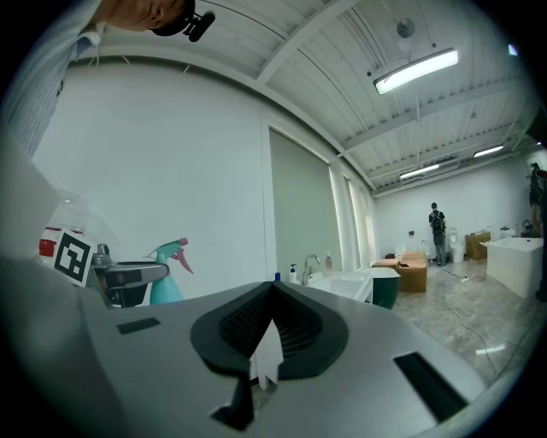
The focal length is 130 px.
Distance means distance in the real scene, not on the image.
The point at column 370, row 146 lies at a distance from the point at column 173, row 148 of about 131 inches.
Of the point at column 169, row 253 and the point at column 237, row 210, the one sitting further away is the point at column 237, row 210.
Looking through the camera, the point at column 370, row 146 is about 87 inches away.
The distance from the camera to the point at column 173, row 148 is 24 inches.
